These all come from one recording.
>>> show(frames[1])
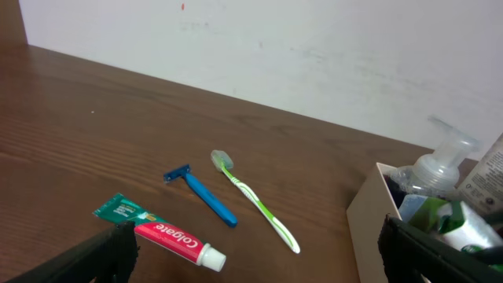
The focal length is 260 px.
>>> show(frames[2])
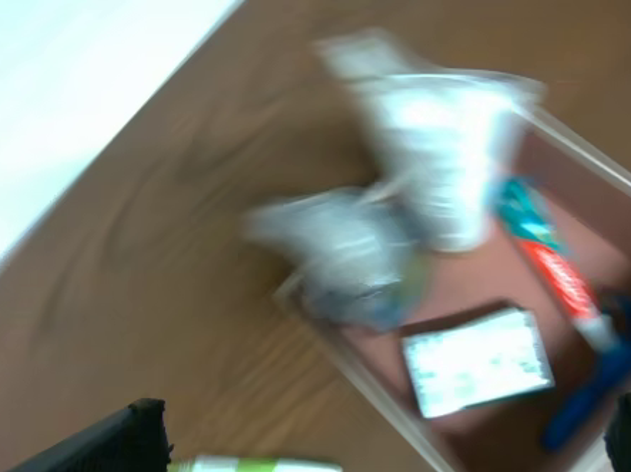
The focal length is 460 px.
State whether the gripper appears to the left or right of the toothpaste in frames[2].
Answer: Left.
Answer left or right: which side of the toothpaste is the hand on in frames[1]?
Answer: Right.
